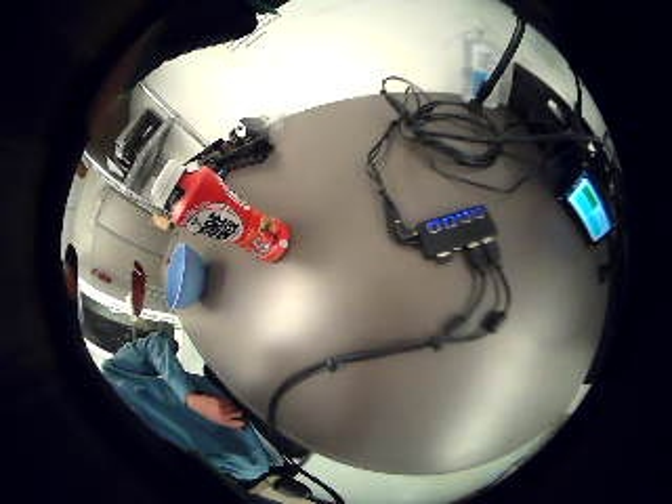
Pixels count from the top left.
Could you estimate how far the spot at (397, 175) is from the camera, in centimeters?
20.8

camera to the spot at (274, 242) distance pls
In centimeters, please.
20.8

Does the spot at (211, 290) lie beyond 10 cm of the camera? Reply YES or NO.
YES

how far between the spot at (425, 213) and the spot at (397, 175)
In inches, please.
2.8

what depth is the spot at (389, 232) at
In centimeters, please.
18.6

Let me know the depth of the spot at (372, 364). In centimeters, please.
13.9

